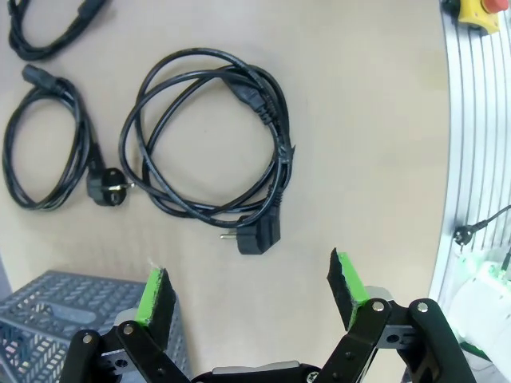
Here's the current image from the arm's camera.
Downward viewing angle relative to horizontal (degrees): 77 deg
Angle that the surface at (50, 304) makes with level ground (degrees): 86 deg
